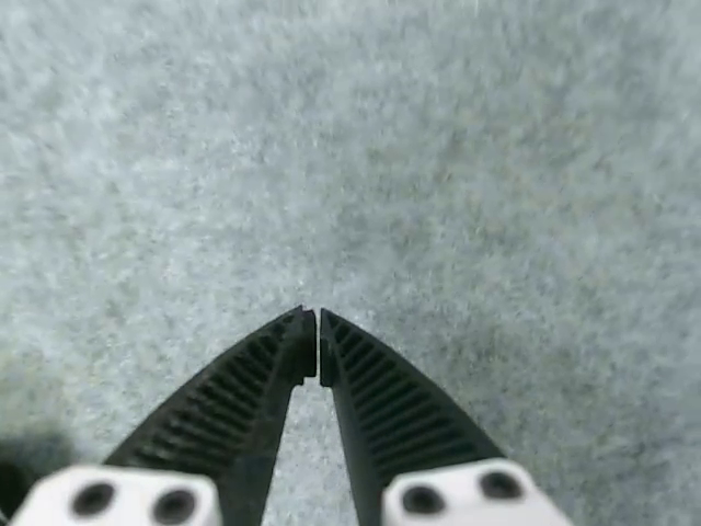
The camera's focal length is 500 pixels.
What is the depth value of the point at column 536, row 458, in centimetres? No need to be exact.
15 centimetres.
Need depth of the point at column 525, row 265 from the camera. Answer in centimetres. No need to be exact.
14 centimetres.
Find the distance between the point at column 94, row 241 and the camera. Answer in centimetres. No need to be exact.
15 centimetres.
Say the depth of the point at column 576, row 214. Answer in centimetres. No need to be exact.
14 centimetres.
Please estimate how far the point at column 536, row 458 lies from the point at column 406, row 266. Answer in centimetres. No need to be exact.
7 centimetres.
